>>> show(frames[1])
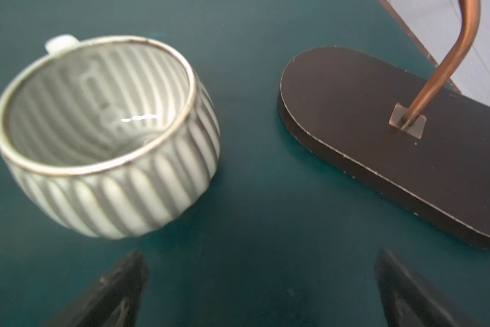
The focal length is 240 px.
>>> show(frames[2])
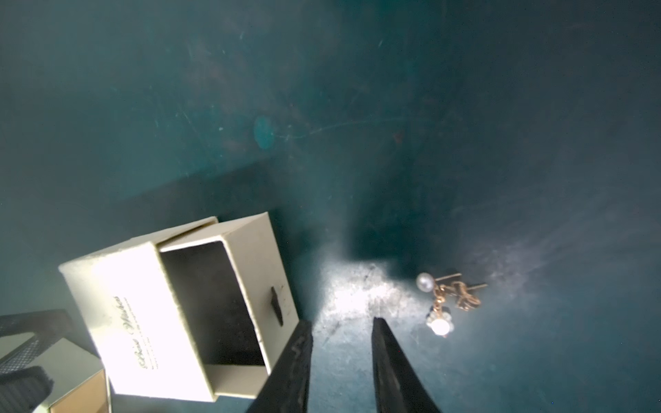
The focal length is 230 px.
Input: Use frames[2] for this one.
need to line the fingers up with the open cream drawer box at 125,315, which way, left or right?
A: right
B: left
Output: B
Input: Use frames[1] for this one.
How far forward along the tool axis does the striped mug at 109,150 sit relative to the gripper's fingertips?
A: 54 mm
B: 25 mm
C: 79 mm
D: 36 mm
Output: C
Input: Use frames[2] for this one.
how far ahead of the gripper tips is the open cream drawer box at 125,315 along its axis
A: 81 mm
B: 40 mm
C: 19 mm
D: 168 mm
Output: C
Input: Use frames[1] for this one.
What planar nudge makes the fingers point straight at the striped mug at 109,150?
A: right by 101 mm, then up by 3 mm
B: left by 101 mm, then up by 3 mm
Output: B
